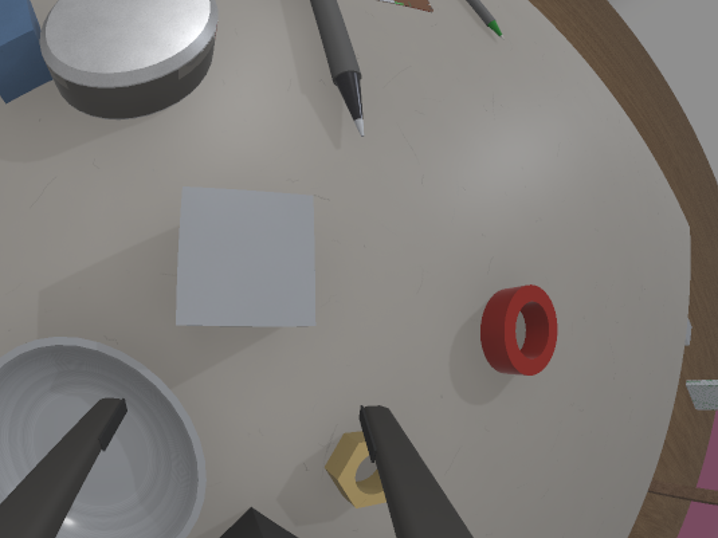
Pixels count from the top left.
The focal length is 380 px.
1. Guess how far the block @ (8, 40) is from the lens. Roughly is fine.
~8 centimeters.
2. Please report the distance between the lens and the can @ (130, 40). Roughly is fine.
~11 centimeters.
3. Could you figure out which of the bowl @ (124, 482) and pixel (415, 333) is farther away?
Pixel (415, 333).
4. closer one? the nut @ (346, 467) / the cube @ (246, 259)
The cube.
5. How far is the can @ (130, 40) to the bowl @ (124, 482)? Roughly is fine.
~19 centimeters.
6. Is pixel (285, 75) less than 25 centimeters from the camera? Return a boolean.
True
7. Depth-wise, pixel (66, 239) or pixel (357, 368): which comes first?
Pixel (66, 239).
8. What's the camera depth reading for pixel (325, 464)? Roughly is fine.
~16 centimeters.
